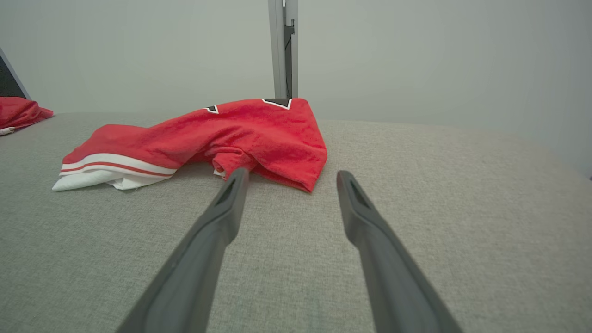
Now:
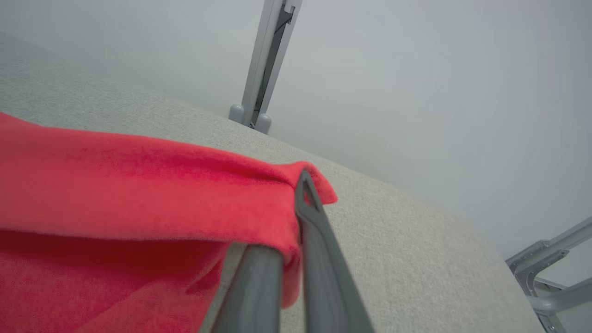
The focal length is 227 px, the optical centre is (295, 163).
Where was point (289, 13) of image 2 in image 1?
[290, 25]
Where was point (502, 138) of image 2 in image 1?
[525, 55]
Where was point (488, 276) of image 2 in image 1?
[527, 160]
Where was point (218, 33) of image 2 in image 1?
[244, 64]
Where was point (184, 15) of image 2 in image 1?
[216, 60]
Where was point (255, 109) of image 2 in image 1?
hidden
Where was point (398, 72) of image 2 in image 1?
[399, 35]
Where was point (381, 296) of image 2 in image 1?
[418, 179]
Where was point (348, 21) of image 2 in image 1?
[340, 12]
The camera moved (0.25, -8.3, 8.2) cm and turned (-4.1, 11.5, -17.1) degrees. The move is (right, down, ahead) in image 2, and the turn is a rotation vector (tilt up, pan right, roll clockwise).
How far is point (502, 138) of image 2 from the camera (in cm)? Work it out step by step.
In image 1: (525, 55)
Lens distortion: too large to triangulate
Depth ≈ 54.6 cm
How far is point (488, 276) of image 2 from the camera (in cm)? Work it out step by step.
In image 1: (527, 160)
Lens distortion: too large to triangulate
Depth ≈ 26.5 cm
